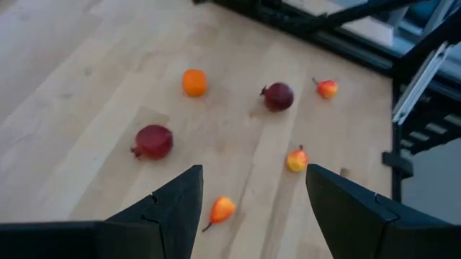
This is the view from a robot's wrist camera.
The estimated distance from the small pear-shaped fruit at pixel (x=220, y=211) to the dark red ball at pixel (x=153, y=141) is 5 inches.
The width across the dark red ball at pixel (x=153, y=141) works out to 2 inches.
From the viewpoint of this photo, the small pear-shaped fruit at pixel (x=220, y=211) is 11 inches away.
